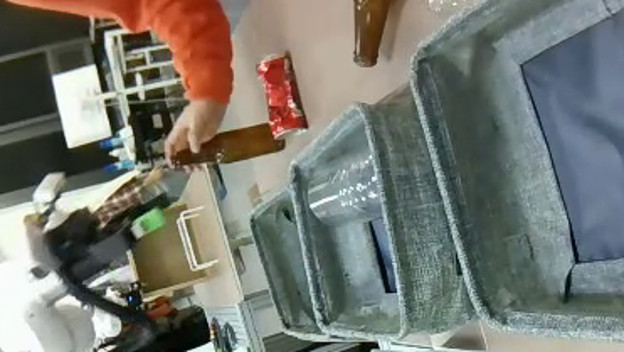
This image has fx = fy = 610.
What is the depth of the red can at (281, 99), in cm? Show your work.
Real size: about 12.5 cm
Edge pixels: (270, 55), (291, 134)
Size in pixels = sqrt((291 - 270)^2 + (134 - 55)^2) = 82 px
Depth = focal length * real size / size in pixels = 610 * 12.5 / 82 = 93.0 cm
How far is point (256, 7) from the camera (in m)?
0.98
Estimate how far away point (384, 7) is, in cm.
58.8
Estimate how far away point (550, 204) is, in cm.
45.7
